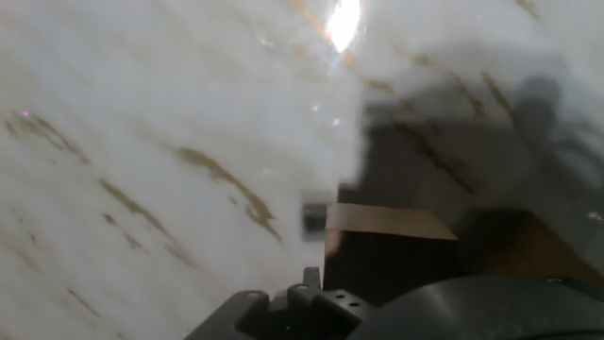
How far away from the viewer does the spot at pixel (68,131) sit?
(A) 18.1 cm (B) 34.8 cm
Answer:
B
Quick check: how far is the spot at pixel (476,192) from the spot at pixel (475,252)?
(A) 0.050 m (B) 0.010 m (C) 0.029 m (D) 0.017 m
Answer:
A
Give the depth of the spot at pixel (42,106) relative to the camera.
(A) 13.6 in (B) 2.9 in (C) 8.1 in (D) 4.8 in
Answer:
A
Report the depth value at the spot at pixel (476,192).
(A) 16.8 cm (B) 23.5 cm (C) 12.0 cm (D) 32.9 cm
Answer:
D
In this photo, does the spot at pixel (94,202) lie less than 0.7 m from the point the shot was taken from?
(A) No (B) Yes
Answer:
B
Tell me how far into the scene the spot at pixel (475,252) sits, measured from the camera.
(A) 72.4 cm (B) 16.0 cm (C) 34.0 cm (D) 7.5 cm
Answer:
C
